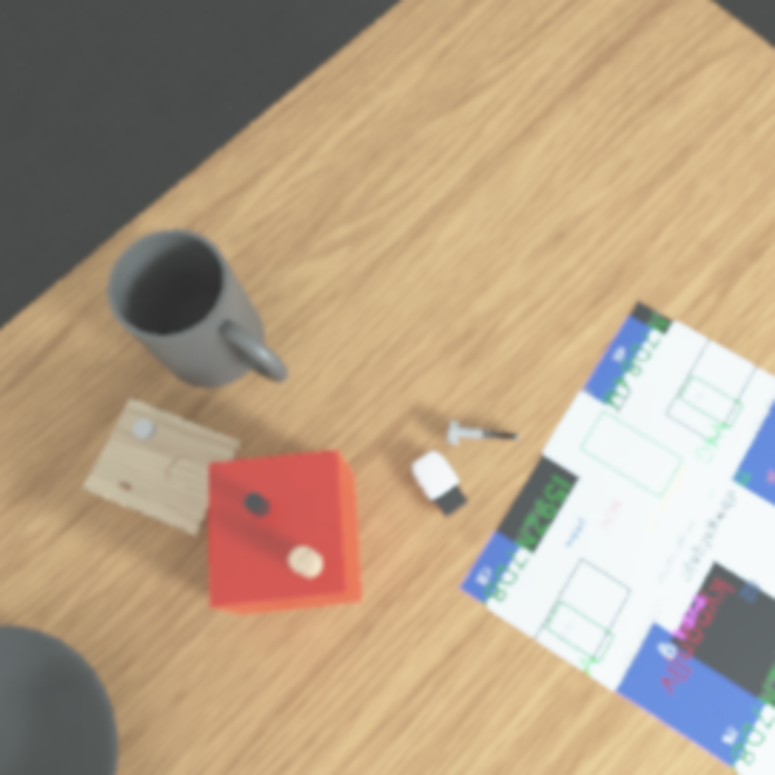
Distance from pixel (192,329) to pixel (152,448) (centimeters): 10
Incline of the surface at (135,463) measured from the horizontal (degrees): 0
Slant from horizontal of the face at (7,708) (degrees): 0
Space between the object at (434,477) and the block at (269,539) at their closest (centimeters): 4
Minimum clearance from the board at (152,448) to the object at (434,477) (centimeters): 10
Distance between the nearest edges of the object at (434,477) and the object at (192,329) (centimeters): 9
